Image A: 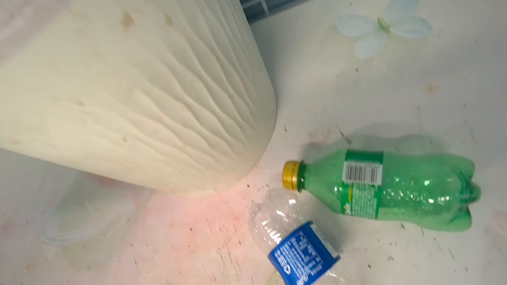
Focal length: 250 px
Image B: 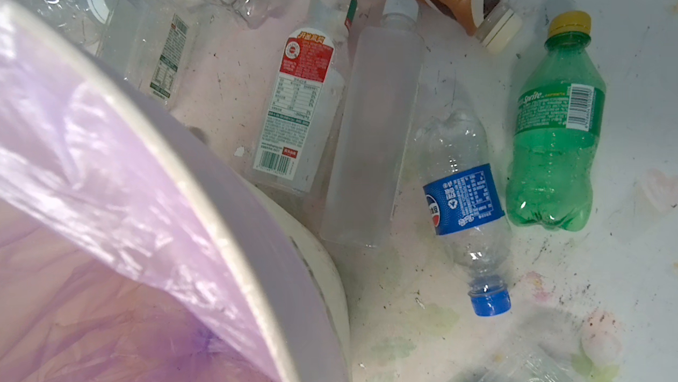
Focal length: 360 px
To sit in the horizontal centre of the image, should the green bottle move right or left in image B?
left
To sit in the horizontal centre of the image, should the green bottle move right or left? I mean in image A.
left
